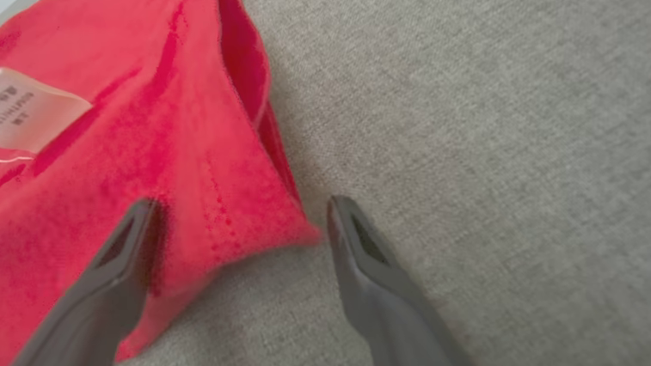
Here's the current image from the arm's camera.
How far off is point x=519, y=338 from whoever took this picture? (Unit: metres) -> About 0.086 m.
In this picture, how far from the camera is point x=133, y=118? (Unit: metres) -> The camera is 0.134 m from point x=133, y=118.
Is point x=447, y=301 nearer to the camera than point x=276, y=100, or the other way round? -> Looks like point x=447, y=301.
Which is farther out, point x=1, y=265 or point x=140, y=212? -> I'd go with point x=1, y=265.
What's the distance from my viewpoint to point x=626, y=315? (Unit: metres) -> Approximately 0.084 m.
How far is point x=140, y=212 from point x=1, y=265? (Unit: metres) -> Estimated: 0.071 m.
